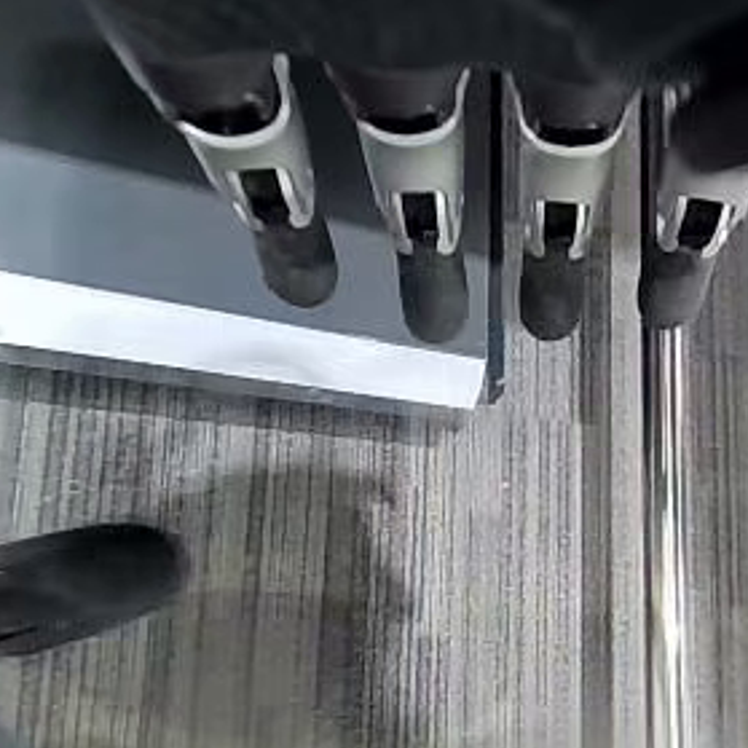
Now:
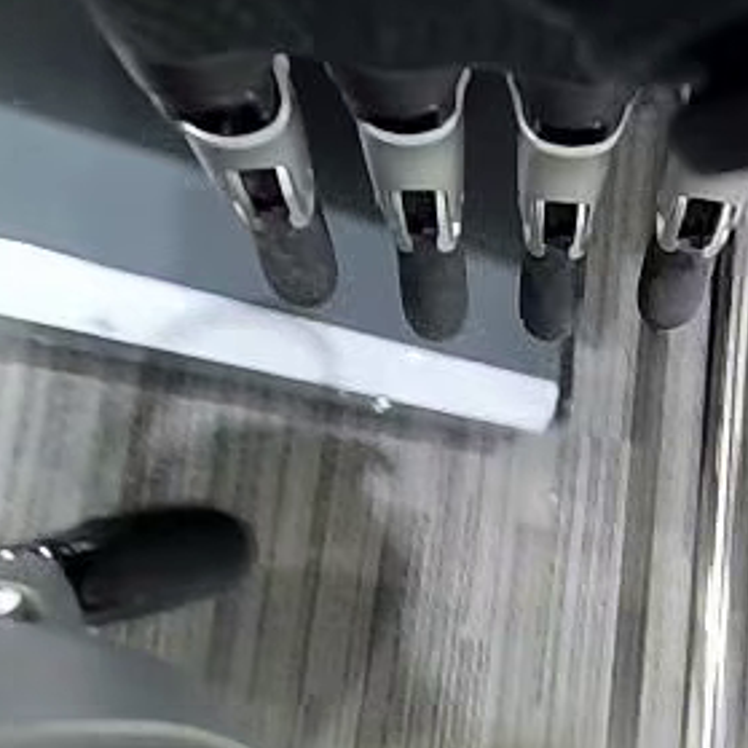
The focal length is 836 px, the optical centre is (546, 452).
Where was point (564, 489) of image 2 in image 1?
[514, 476]
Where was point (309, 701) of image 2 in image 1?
[259, 713]
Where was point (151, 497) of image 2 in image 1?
[69, 516]
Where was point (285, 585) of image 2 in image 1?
[222, 597]
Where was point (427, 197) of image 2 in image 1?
on the gripper
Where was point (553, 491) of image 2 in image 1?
[503, 479]
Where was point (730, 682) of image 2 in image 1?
[703, 658]
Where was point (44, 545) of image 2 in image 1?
out of view
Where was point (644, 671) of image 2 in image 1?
[613, 654]
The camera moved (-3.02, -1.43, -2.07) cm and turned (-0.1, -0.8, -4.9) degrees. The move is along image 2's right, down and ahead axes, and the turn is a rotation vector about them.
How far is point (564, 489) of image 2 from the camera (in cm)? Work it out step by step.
Same point in image 1: (514, 476)
Lens distortion: small
Corrected for the turn = (514, 476) rotated by (0.1, 0.8, 4.9) degrees = (524, 472)
Disparity in x = 524 - 564 = -40 px
Pixels from centre = 524 - 546 = -22 px
Depth = (focal length * move right - pixels from centre * move ahead) / disparity = (836 * (-3.02) - (-22) * (-2.07)) / (-40) = (-2524.72 - 45.54) / (-40) = -2570.26 / (-40) = 64.3 cm
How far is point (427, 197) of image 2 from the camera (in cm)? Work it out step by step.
Same point in image 1: it moves with the camera, so can't triangulate
Estimated depth: about 15.5 cm
